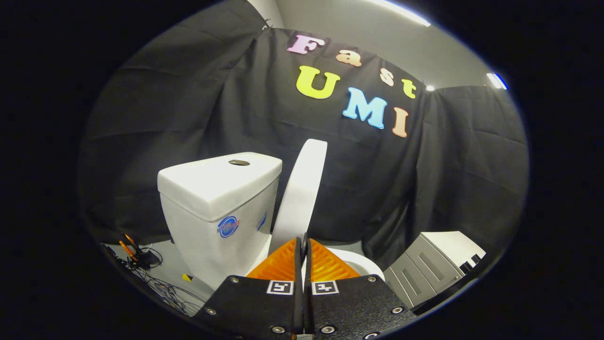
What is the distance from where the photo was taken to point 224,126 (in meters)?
0.86

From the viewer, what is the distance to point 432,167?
0.90 m

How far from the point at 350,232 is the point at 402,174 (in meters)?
0.71

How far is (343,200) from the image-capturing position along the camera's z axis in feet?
3.65

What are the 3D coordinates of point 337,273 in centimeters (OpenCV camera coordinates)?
(2.1, 7.6, 8.4)

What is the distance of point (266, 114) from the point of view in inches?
36.96

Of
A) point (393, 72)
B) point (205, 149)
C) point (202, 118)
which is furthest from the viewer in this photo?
point (393, 72)

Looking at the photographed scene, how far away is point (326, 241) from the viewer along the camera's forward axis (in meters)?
1.20

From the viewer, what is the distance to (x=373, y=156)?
1.07 m

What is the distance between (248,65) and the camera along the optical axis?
0.81 m

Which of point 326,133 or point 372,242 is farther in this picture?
point 372,242

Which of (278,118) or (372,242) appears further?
(372,242)

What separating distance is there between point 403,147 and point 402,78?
890 millimetres

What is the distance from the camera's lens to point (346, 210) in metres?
1.13

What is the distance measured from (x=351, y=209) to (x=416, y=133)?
3.169ft

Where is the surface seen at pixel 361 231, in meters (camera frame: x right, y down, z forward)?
(0.481, 0.557, 1.221)

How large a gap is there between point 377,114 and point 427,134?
512 millimetres

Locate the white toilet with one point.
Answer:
(221,222)
